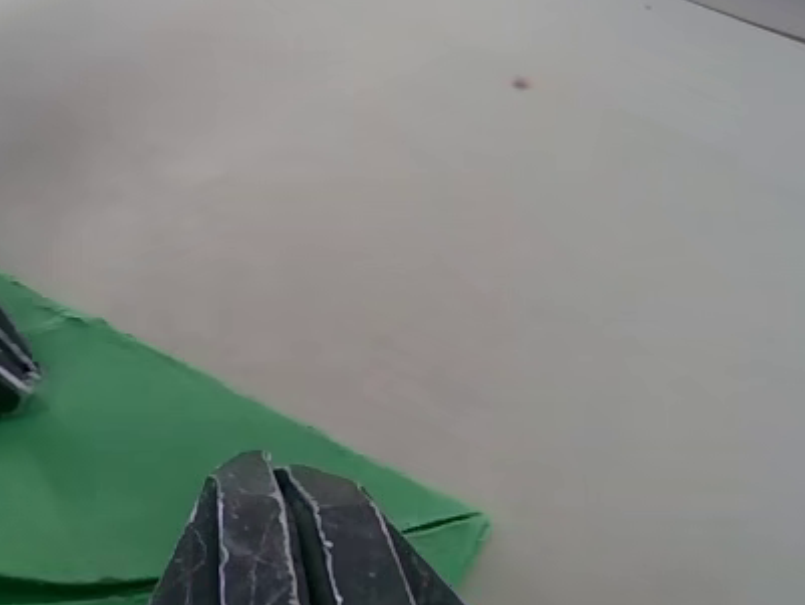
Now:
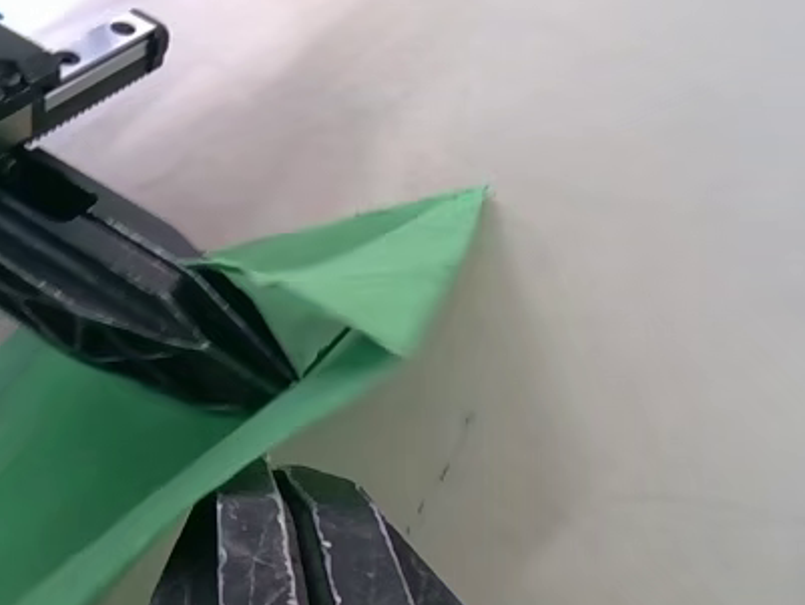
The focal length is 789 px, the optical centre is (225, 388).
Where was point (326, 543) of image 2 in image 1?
on the gripper
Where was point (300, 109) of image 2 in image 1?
[59, 138]
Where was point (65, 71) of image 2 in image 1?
moved
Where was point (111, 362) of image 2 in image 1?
moved
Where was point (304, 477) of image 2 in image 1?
on the gripper
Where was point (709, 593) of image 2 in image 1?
out of view
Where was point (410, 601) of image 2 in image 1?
on the gripper
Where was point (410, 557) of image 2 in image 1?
on the gripper
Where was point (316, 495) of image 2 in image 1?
on the gripper
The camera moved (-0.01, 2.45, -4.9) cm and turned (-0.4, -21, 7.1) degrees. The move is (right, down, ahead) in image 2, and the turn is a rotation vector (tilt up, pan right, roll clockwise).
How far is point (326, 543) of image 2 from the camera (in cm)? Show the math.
Match in image 1: it moves with the camera, so can't triangulate
Depth ≈ 7.2 cm
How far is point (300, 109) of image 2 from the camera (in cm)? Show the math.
Match in image 1: (59, 138)
Lens distortion: small
Corrected for the turn = (59, 138) rotated by (0.4, 21, -7.1) degrees = (321, 140)
Shift in y = 140 − 109 = 31 px
Pixels from centre = 140 − 388 = -248 px
Depth = (focal length × move down − pixels from centre × move ahead) / shift = (789 × 2.45 − (-248) × (-4.9)) / 31 = (1933.05 − 1215.2) / 31 = 717.85 / 31 = 23.2 cm
